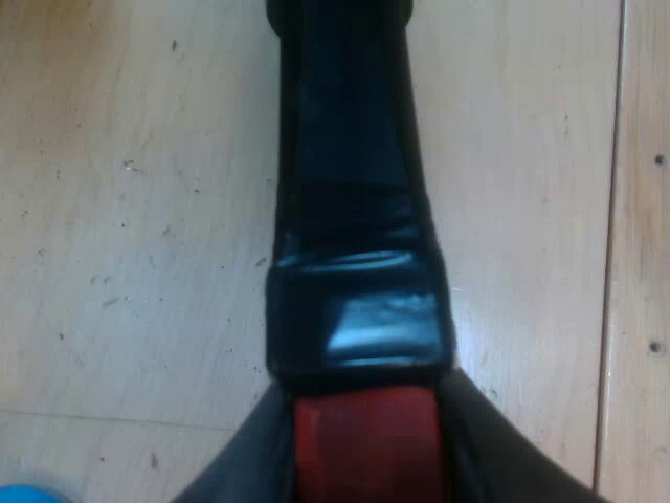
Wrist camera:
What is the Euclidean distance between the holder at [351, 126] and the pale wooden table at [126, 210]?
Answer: 16.1 cm
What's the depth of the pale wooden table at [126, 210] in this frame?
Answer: 24.3 cm
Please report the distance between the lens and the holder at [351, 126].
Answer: 10.5 cm
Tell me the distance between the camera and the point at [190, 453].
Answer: 21.9 cm
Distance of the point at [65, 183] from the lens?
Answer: 24.6 cm
